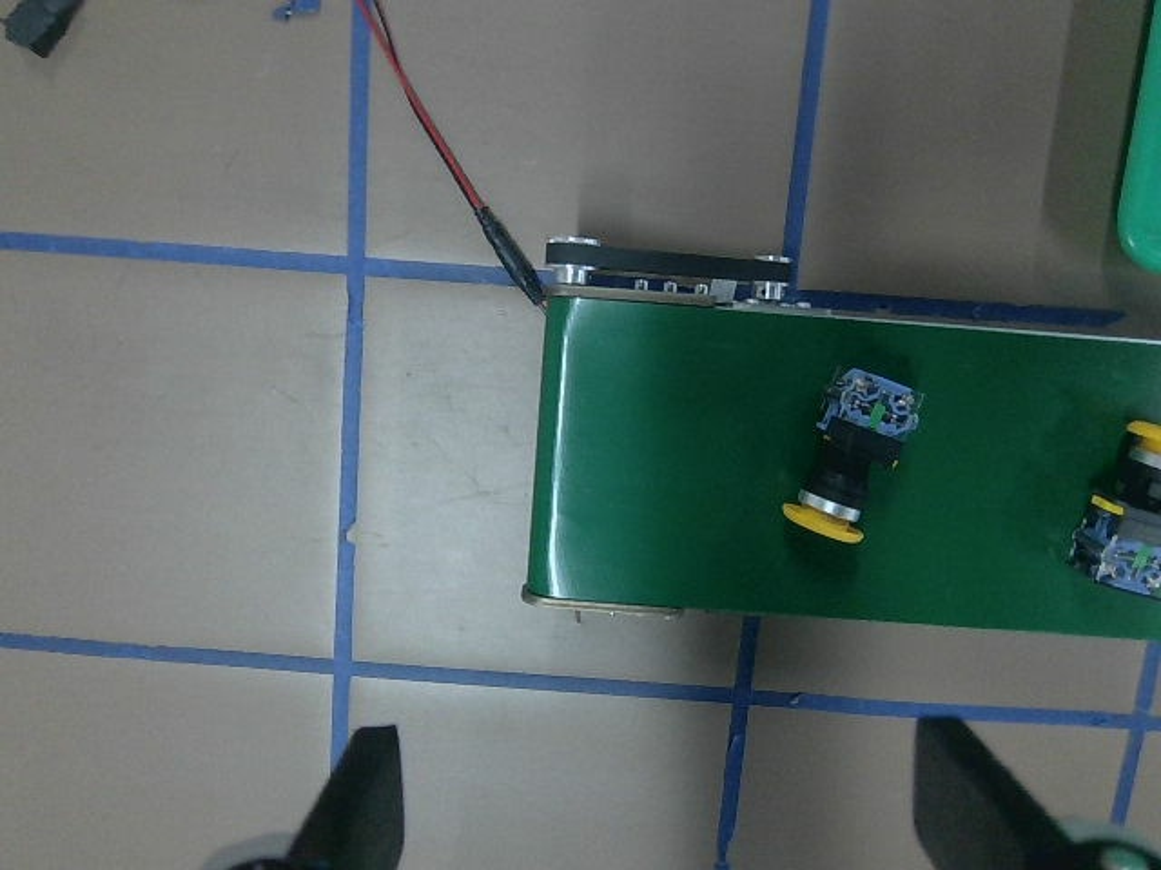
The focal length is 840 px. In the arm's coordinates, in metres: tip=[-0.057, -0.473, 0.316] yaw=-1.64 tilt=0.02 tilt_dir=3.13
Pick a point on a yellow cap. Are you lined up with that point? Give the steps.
Yellow cap: pixel (800, 515)
Where the gripper would land: (614, 488)
Error right in the image ≈ 0.087 m
Error up in the image ≈ -0.011 m
Image right, in the arm's axes = (cos(yaw), sin(yaw)) = (cos(-1.64), sin(-1.64)) = (-0.069, -0.998)
Image up, in the arm's axes = (-sin(yaw), cos(yaw)) = (0.998, -0.069)
Move = error right · image right + error up · image up = 0.087 · (-0.069, -0.998) + (-0.011) · (0.998, -0.069) = (-0.017, -0.086) m
New position = tip + move = (-0.057, -0.473) + (-0.017, -0.086) = (-0.074, -0.559) m
Length of the move = √((-0.017)² + (-0.086)²) = 0.088 m
Lined up (within 0.02 m)? 0.088 ≥ 0.02, so no
